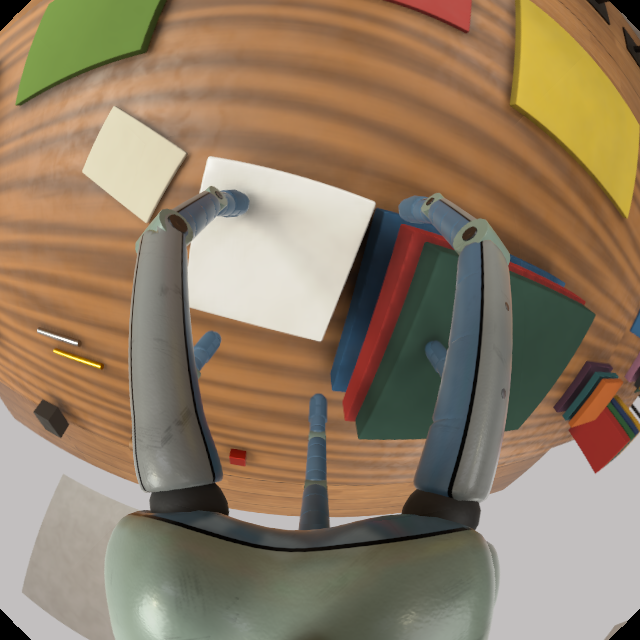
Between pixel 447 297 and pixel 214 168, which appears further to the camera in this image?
pixel 447 297

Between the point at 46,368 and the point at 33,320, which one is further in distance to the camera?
the point at 46,368

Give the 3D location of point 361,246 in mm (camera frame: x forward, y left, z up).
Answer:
(261, -43, 77)

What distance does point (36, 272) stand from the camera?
238mm

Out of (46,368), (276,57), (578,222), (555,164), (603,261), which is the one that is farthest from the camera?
(46,368)

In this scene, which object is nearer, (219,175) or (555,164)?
(219,175)

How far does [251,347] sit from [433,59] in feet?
1.323

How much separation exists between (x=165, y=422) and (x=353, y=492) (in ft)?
9.855

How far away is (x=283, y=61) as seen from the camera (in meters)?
0.158

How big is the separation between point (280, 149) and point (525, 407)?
0.416 metres

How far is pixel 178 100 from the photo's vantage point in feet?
0.549

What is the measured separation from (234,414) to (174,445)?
39.8 centimetres

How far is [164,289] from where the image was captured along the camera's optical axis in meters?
0.050

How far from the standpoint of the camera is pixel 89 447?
6.835ft

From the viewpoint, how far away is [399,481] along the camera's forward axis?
0.562 meters

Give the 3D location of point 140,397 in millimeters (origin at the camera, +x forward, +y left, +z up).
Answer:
(37, 32, -14)

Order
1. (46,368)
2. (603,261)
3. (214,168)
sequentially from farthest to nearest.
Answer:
(46,368)
(603,261)
(214,168)

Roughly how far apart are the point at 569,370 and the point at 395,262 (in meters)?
0.584

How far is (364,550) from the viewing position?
22 mm

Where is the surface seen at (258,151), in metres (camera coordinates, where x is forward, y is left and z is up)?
(0.207, 0.059, 0.161)

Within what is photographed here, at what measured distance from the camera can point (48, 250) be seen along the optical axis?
0.226 m

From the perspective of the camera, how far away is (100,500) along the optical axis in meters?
3.170

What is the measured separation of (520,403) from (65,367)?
2.541 ft
